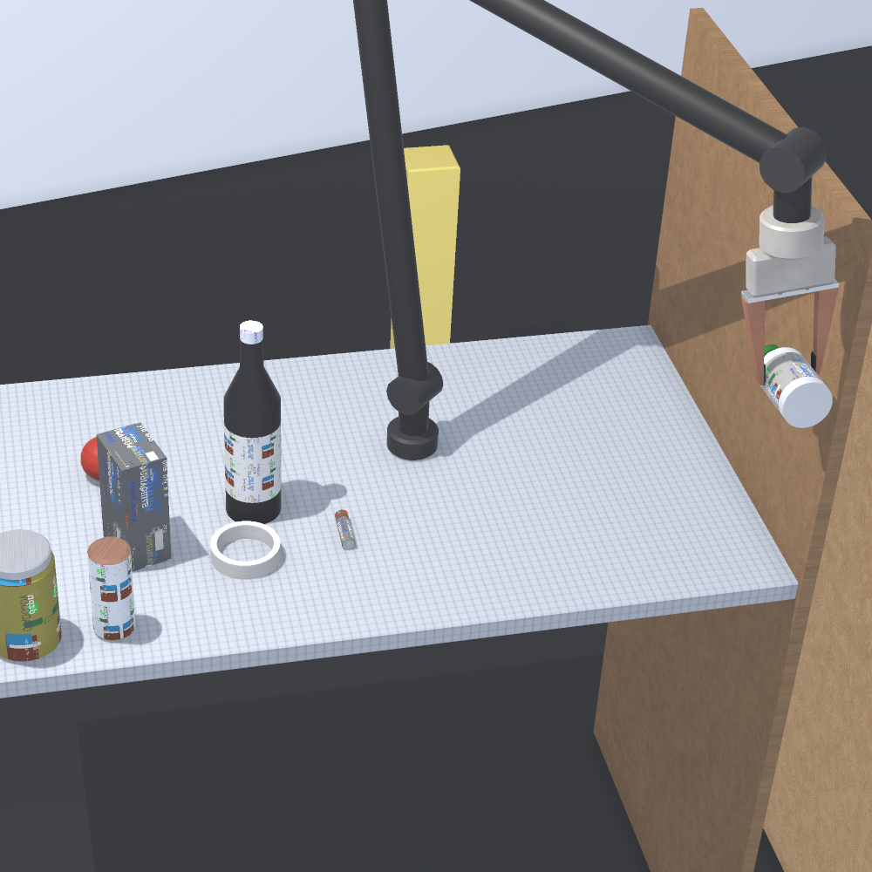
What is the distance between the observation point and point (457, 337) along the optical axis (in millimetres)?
4727

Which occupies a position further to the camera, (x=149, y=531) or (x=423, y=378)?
(x=423, y=378)

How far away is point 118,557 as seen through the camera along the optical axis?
2.390 m

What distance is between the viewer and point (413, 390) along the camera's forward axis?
271.9 centimetres

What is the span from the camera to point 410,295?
8.731 ft

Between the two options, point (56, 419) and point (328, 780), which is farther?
point (328, 780)

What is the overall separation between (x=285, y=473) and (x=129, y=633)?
0.394m

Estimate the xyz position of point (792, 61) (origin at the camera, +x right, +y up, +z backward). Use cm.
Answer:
(111.0, 116.7, -605.6)

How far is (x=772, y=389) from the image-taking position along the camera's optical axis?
2355 millimetres

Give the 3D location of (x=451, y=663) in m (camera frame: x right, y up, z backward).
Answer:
(0.030, -0.445, -3.807)

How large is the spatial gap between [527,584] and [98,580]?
571 mm

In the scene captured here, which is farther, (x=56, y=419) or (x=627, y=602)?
(x=56, y=419)

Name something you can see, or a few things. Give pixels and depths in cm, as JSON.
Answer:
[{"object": "bottle", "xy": [252, 435], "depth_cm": 256.9}]

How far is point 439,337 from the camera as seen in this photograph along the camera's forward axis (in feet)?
13.182

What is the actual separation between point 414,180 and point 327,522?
4.168ft

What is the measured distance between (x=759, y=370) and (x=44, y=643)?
3.094ft

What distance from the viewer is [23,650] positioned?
2.409 m

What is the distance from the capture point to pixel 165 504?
2.536 metres
